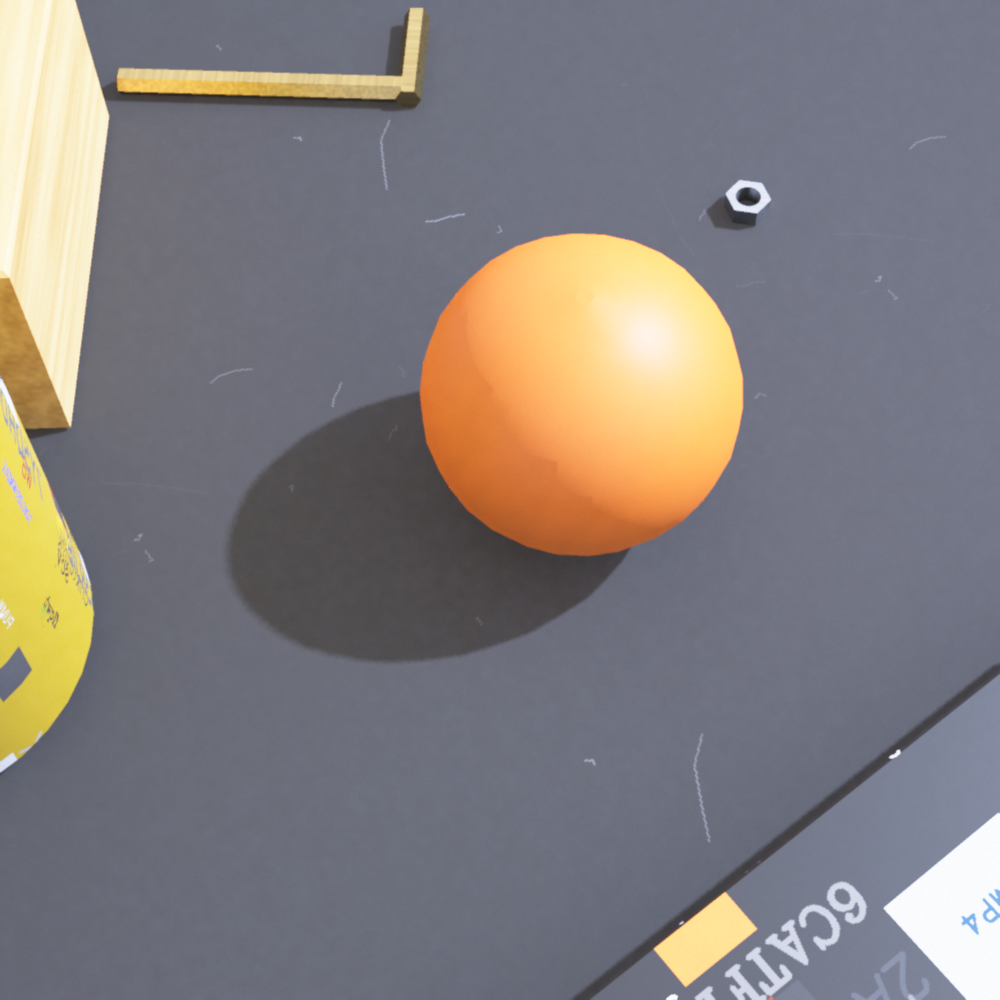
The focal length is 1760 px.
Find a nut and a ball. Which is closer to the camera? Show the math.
Nut: at (747, 194), depth: about 43.5 cm
Ball: at (581, 394), depth: about 33.4 cm
Depths: 33.4 < 43.5
Closer to the camera: ball
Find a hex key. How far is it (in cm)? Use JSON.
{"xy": [296, 83], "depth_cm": 45.2}
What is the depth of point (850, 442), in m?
0.399
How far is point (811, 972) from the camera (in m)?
0.312
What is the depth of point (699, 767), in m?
0.359
